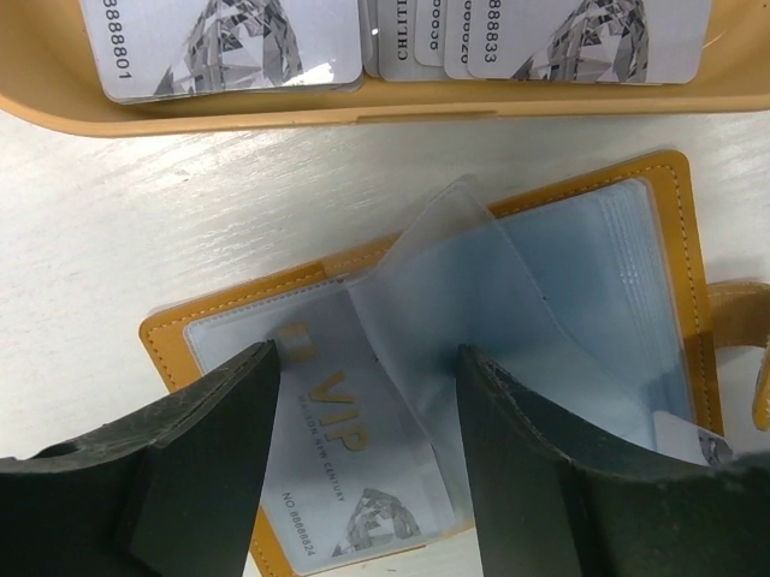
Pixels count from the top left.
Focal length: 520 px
Prompt: Which half of the photo would you search to find the part of the orange tray near (12, 84), left or right?
1. right
2. left
Response: 2

Prompt: If something struck the orange tray near (12, 84) on its right as seen in the photo, would the orange tray near (12, 84) move toward the edge or the middle of the frame?
1. the middle
2. the edge
Response: 2

